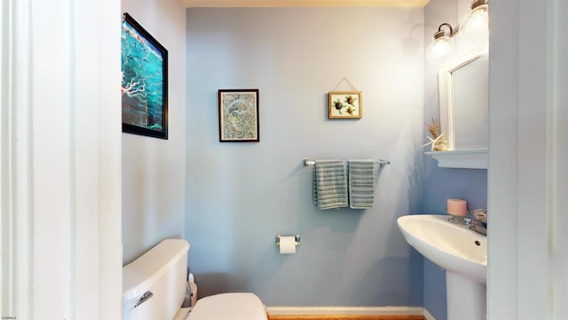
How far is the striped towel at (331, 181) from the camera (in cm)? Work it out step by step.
Endpoints: (330, 159), (332, 208)
Physical span ≈ 37.9 cm
Span in the image = √((332 - 330)² + (208 - 159)²) = 49 px
Focal length ≈ 190 px
Depth = focal length · physical span / span in the image = 190 · 37.9 / 49 = 147.0 cm
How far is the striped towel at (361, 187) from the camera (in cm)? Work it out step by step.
Endpoints: (362, 159), (362, 209)
Physical span ≈ 38.2 cm
Span in the image = 209 - 159 = 50 px
Depth = focal length · physical span / span in the image = 190 · 38.2 / 50 = 145.2 cm
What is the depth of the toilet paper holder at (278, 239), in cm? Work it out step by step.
Endpoints: (276, 240), (300, 240)
Physical span ≈ 19.9 cm
Span in the image = 300 - 276 = 24 px
Depth = focal length · physical span / span in the image = 190 · 19.9 / 24 = 157.5 cm
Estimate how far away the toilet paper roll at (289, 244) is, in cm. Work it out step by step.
Endpoints: (287, 236), (287, 254)
Physical span ≈ 13.8 cm
Span in the image = 254 - 236 = 18 px
Depth = focal length · physical span / span in the image = 190 · 13.8 / 18 = 145.7 cm
